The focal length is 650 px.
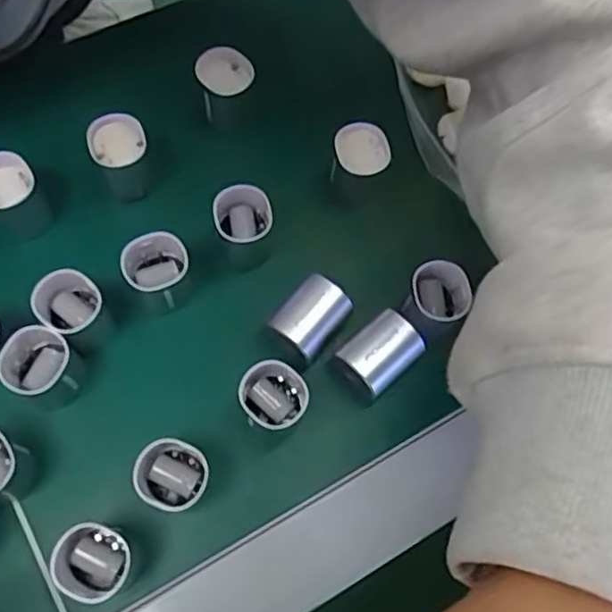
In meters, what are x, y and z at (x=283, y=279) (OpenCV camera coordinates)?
(-0.012, -0.015, 0.353)

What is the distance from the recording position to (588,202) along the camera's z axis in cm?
21.0

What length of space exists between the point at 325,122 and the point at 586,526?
264 millimetres

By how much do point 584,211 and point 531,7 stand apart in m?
0.079

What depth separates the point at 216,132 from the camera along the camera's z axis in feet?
1.215

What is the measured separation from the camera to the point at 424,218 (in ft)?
1.179

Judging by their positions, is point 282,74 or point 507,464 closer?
point 507,464

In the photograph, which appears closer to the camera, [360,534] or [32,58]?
[360,534]

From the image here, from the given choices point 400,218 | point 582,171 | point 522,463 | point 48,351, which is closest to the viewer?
point 522,463

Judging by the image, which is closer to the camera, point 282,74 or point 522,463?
point 522,463

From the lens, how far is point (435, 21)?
301mm

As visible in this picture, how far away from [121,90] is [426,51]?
0.572 ft

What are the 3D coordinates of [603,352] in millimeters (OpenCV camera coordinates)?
(82, 13, 178)

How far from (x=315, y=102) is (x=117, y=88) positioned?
4.49 inches

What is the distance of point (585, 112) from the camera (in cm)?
20.8

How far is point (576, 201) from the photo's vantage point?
8.48 inches

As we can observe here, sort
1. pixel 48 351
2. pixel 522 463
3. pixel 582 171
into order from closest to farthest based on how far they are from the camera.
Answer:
pixel 522 463 → pixel 582 171 → pixel 48 351

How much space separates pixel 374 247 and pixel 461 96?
0.349 feet

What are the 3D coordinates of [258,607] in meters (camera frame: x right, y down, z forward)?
(-0.023, 0.144, 0.310)

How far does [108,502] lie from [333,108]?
23.9 centimetres

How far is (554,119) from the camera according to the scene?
0.220 meters

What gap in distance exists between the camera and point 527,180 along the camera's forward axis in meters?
0.235

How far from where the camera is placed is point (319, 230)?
1.171 ft
